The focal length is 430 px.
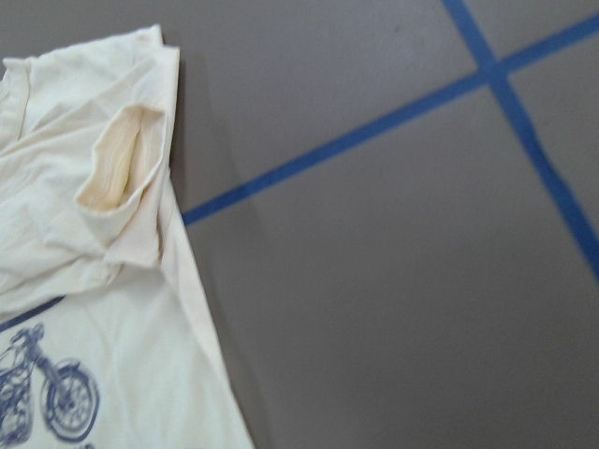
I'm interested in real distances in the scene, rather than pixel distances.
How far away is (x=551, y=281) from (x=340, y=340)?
4.40 inches

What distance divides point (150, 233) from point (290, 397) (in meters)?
0.134

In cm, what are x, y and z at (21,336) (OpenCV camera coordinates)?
(-20.6, 8.4, 32.0)

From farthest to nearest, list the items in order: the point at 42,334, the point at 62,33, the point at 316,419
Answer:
the point at 62,33 → the point at 42,334 → the point at 316,419

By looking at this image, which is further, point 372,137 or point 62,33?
point 62,33

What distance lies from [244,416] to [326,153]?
0.535ft

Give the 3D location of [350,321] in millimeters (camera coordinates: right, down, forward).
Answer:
(28, 55, 242)

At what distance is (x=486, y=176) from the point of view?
22.9 centimetres

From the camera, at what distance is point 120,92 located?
1.034 ft

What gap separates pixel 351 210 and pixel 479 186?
0.229 ft

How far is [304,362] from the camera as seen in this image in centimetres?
24.7

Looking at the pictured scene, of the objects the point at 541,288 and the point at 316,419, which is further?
the point at 316,419

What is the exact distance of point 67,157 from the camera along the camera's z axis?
1.071ft

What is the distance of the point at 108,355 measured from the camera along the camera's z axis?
292 mm

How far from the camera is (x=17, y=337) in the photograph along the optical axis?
32.1 centimetres

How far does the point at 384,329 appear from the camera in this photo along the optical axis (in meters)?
0.235

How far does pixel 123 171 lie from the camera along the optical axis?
0.970 feet

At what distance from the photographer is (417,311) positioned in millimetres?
231

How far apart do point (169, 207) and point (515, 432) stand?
23.1cm

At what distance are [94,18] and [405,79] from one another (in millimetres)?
256

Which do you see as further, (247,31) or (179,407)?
(247,31)

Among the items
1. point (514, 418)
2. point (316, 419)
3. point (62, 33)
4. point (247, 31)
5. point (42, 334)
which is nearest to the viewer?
point (514, 418)

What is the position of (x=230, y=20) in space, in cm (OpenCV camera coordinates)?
(-4.8, -14.1, 29.9)
